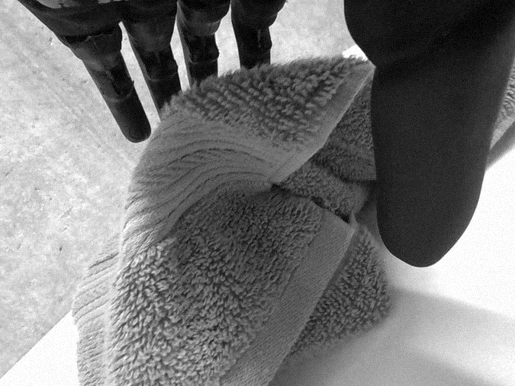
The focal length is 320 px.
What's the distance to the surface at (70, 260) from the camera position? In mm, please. 612 millimeters.
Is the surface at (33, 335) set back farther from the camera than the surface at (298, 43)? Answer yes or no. No.
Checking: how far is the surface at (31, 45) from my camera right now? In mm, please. 599 millimeters.
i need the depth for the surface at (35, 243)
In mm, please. 585 millimeters.
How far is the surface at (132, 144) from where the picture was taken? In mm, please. 681 millimeters.
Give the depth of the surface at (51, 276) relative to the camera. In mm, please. 595 millimeters.
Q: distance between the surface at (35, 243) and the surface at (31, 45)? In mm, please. 377 millimeters.
